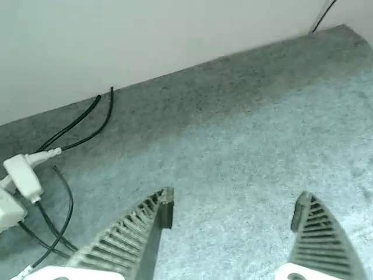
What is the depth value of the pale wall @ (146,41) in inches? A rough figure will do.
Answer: roughly 15 inches
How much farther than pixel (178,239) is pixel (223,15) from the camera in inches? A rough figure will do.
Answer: roughly 3 inches
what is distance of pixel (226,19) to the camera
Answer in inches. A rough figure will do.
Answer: roughly 15 inches
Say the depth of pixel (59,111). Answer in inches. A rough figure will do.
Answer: roughly 16 inches
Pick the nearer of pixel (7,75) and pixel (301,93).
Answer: pixel (7,75)
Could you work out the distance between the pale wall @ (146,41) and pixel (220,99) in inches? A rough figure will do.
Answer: roughly 5 inches
